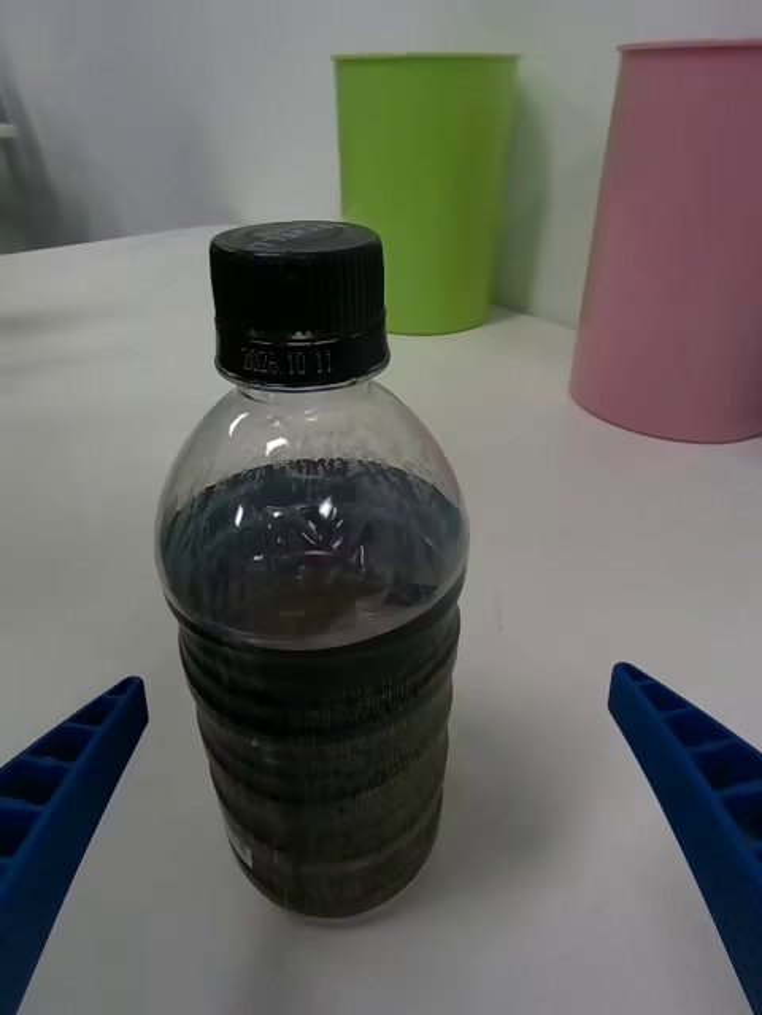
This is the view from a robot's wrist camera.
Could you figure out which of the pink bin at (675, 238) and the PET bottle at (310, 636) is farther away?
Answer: The pink bin is further.
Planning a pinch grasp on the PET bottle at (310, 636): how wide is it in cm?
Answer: I'd estimate 6.3cm.
